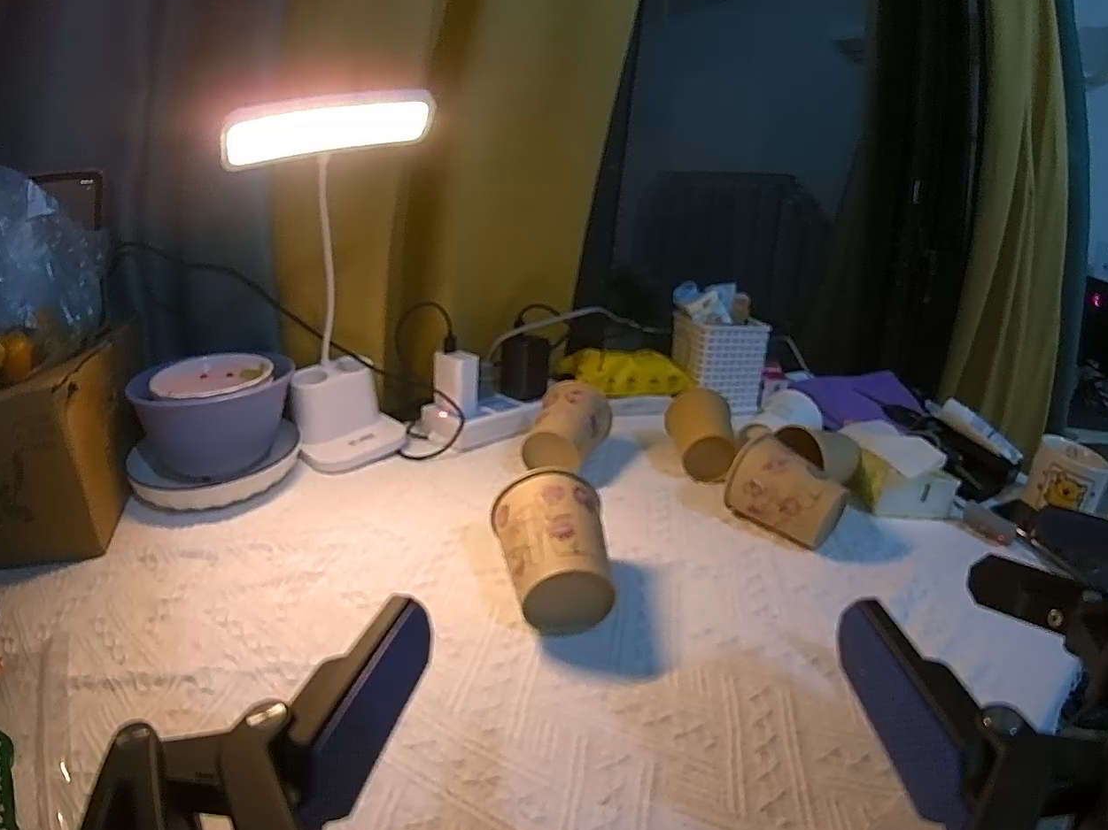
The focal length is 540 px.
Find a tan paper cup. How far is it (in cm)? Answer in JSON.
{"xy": [547, 527], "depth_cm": 29.7}
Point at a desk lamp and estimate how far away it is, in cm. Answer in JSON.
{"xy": [341, 424], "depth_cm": 46.2}
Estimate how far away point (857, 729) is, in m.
0.245
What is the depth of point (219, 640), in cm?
22.8
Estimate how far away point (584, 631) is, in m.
0.303
